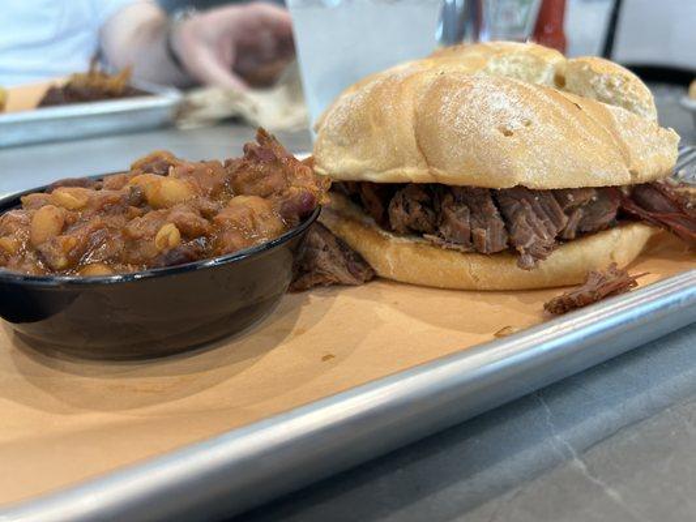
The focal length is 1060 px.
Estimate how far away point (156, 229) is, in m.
0.287
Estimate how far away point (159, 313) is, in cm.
28.5
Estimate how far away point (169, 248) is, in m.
0.282
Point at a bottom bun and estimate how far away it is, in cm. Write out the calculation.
Pixel: (477, 264)
Endpoints: (320, 219), (631, 261)
Span in the image = √((631 - 320)² + (261 - 219)²) = 314 px
Real span ≈ 9.9 cm
Depth = focal length × real span / span in the image = 1060 × 9.9 / 314 = 33.4 cm
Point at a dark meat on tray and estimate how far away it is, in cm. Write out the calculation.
Pixel: (593, 290)
Endpoints: (546, 309), (644, 274)
Span in the image = √((644 - 546)² + (309 - 274)²) = 104 px
Real span ≈ 3.0 cm
Depth = focal length × real span / span in the image = 1060 × 3.0 / 104 = 30.6 cm
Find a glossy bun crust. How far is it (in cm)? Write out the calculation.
Pixel: (498, 123)
Endpoints: (317, 125), (675, 133)
Span in the image = √((675 - 317)² + (133 - 125)²) = 358 px
Real span ≈ 11.2 cm
Depth = focal length × real span / span in the image = 1060 × 11.2 / 358 = 33.2 cm
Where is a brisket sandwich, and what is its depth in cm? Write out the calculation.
Pixel: (498, 170)
Endpoints: (315, 167), (673, 167)
Span in the image = 673 - 315 = 358 px
Real span ≈ 11.2 cm
Depth = focal length × real span / span in the image = 1060 × 11.2 / 358 = 33.2 cm
